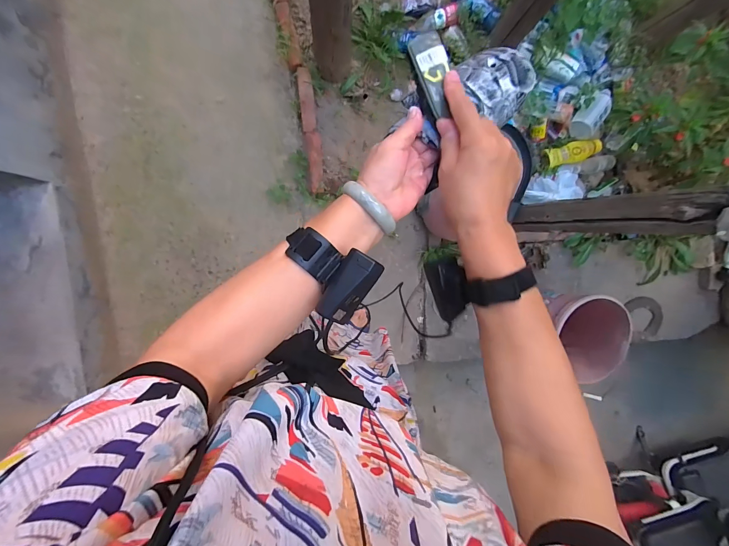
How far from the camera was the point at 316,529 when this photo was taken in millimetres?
181

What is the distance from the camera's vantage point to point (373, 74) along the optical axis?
132.5cm

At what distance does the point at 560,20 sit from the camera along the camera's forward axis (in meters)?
1.159

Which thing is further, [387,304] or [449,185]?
[387,304]

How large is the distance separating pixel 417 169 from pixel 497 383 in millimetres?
243

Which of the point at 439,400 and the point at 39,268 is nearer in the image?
the point at 39,268

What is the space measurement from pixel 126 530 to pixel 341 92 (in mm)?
1427

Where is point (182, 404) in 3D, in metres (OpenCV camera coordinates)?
(-0.127, 0.092, 0.230)

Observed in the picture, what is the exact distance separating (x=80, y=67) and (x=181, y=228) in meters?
0.668

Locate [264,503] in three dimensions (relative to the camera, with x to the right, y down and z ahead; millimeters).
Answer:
(-58, 135, 192)

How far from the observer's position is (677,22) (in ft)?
4.057

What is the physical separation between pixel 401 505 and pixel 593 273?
185.2 centimetres

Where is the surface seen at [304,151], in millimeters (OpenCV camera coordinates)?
(-236, -474, 1287)

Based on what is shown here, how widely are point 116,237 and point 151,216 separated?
0.177 meters

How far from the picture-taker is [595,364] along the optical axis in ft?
4.667

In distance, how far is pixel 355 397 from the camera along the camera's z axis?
385 millimetres

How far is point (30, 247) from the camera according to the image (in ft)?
3.556

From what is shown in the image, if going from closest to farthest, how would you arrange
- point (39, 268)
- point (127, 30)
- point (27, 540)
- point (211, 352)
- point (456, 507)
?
point (27, 540) < point (456, 507) < point (211, 352) < point (39, 268) < point (127, 30)

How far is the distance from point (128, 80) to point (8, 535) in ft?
5.304

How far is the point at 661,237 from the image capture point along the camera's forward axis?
1607 mm

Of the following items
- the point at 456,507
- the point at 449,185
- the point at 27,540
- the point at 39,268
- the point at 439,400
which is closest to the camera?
the point at 27,540

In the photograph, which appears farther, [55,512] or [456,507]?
[456,507]

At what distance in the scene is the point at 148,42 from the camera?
1269 millimetres
